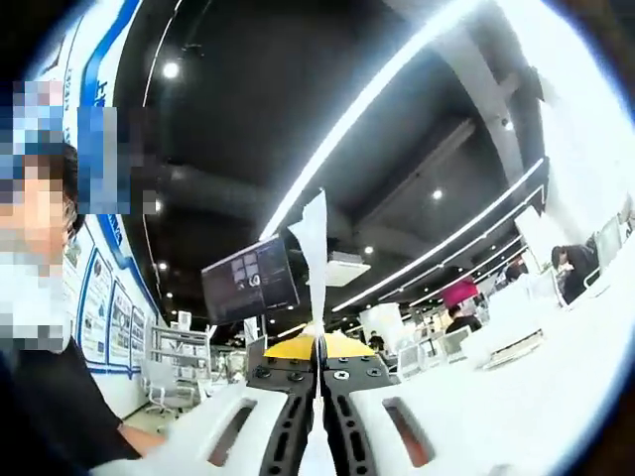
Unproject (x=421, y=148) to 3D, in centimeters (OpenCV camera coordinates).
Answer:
(134.7, -121.7, 229.9)

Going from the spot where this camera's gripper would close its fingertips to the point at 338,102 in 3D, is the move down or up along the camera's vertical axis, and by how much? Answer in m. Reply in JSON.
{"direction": "up", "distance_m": 1.500}

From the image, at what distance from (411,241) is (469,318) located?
2.157 meters

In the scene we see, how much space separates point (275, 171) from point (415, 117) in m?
1.817

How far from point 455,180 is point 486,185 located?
0.871m

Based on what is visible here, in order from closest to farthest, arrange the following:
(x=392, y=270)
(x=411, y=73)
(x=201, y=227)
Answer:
(x=411, y=73) < (x=201, y=227) < (x=392, y=270)

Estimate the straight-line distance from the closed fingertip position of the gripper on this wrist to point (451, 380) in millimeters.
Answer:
822

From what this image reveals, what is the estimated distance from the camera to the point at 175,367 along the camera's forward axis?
3052mm

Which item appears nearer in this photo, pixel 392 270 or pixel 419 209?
pixel 419 209

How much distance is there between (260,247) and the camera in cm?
100.1

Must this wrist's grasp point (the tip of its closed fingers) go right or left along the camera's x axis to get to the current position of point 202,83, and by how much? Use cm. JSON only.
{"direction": "left", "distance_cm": 114.7}

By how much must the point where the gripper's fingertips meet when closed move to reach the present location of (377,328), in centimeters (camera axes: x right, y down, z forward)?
(164.9, 238.8, 518.5)

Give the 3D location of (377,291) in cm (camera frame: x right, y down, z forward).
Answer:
(155.1, 129.9, 519.6)

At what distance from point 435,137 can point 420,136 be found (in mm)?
249

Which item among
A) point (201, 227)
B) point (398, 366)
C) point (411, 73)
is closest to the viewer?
point (411, 73)

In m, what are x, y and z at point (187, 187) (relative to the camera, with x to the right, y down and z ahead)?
(-1.683, -0.687, 2.247)

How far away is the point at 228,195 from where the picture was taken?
98.84 inches

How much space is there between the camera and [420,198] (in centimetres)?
295.9

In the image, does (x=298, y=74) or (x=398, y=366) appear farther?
(x=398, y=366)

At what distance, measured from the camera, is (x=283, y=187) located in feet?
8.507

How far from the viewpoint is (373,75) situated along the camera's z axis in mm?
1159

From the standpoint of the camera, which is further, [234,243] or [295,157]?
[234,243]

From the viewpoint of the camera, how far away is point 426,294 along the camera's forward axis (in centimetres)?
583.5

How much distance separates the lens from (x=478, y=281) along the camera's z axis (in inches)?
208.86

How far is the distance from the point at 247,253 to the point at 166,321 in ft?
19.728

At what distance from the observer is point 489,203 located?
2951 mm

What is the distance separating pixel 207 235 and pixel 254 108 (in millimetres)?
2025
